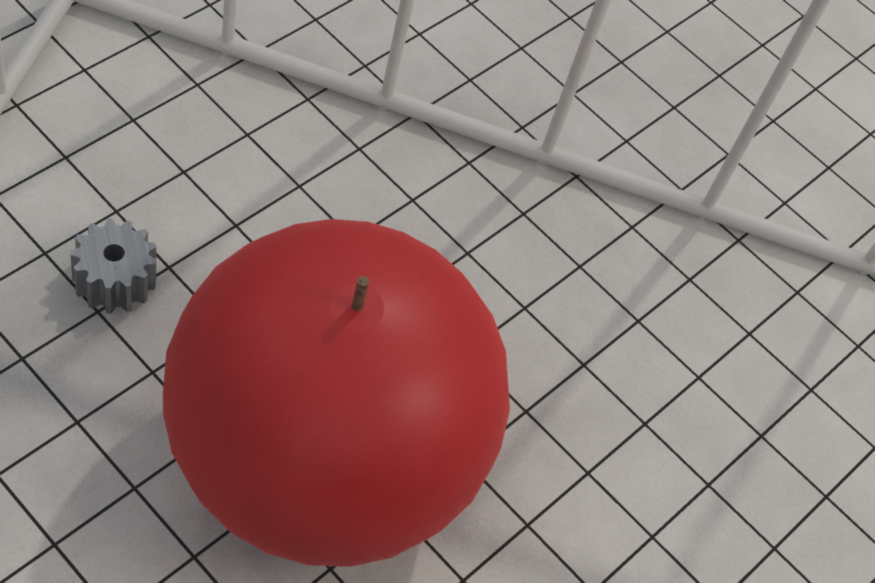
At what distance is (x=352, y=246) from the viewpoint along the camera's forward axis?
315 millimetres

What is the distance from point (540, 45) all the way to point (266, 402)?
206 millimetres

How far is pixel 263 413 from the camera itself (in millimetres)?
297

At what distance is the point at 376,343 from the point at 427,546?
0.079 m

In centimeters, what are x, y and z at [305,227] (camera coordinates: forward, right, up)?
(32.5, -3.0, 1.5)

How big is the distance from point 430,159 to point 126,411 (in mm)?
122

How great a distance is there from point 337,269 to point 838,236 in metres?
0.194

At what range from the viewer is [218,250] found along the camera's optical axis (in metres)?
0.395

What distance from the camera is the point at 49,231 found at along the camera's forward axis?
38.9 cm

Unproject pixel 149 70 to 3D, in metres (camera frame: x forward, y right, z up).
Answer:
(0.426, -0.087, 0.067)

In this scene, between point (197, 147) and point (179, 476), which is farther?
point (197, 147)

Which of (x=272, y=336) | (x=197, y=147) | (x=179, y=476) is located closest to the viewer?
(x=272, y=336)

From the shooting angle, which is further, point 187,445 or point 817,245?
point 817,245

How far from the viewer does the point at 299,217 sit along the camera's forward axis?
0.407 metres

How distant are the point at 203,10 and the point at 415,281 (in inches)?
6.74

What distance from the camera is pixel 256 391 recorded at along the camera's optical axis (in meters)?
0.297

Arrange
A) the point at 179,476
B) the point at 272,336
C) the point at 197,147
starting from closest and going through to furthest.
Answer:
the point at 272,336 < the point at 179,476 < the point at 197,147

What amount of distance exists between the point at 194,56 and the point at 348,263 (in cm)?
14.9

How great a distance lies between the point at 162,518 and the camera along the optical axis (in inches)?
13.77

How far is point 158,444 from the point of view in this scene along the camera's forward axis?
14.18 inches

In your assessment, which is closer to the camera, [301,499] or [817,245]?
[301,499]

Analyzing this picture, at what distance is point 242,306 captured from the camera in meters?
0.306

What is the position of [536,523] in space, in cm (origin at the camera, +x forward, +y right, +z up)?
(36.6, 2.6, -6.0)
